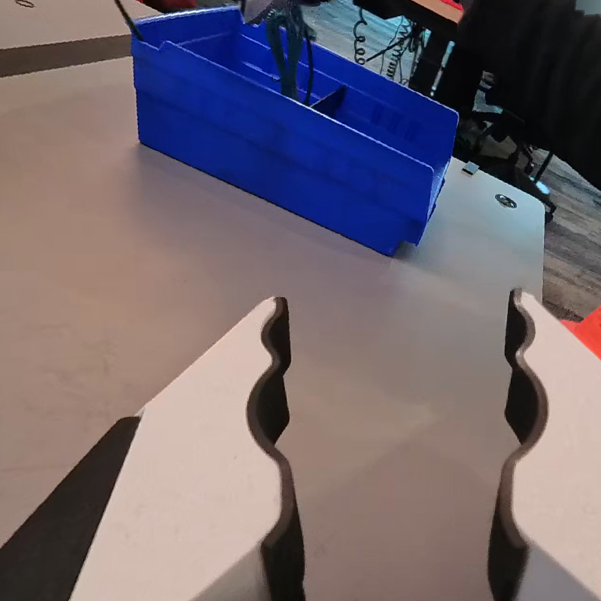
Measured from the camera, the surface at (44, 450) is 28.0 centimetres away.
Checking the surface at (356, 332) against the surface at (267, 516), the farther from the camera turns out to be the surface at (356, 332).
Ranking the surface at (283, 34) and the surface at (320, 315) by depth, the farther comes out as the surface at (283, 34).
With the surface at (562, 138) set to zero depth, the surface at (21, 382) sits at -13.5 centimetres.
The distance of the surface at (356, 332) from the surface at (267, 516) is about 34.5 centimetres.
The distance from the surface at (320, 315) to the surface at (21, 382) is 19.9 centimetres.
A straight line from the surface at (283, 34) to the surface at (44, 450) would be 44.1 centimetres long.
